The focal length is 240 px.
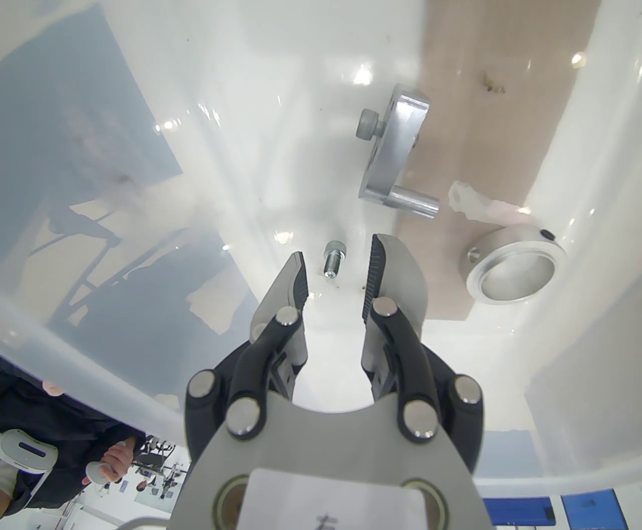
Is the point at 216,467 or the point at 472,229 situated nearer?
the point at 216,467

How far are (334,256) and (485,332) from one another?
13.9 cm

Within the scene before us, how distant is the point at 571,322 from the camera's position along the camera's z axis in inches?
6.69

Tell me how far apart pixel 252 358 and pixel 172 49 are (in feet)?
0.38

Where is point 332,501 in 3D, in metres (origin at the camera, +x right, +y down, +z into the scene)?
(0.000, 0.049, 0.044)

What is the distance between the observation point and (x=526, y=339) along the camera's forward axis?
0.19 meters

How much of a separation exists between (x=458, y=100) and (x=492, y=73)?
0.01 m

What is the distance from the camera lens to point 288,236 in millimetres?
136

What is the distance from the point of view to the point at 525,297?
13.9cm

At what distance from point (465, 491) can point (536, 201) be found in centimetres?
12.2

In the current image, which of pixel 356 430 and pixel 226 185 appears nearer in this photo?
pixel 356 430

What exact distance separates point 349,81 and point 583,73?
84 mm

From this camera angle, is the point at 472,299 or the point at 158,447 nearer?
the point at 472,299

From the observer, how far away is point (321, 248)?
5.55 inches

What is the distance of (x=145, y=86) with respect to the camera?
91 mm

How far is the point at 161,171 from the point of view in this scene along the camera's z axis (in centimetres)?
11.4

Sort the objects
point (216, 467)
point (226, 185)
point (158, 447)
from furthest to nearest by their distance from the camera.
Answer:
point (158, 447), point (226, 185), point (216, 467)

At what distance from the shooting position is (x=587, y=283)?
0.14 meters

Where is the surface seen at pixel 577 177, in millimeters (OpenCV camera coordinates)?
(111, -33, 104)

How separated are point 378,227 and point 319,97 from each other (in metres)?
0.07

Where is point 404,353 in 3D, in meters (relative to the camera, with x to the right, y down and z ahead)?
(0.023, 0.031, 0.072)

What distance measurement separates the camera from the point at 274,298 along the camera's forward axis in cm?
9.5

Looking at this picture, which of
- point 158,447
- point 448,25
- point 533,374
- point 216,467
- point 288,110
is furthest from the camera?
point 158,447
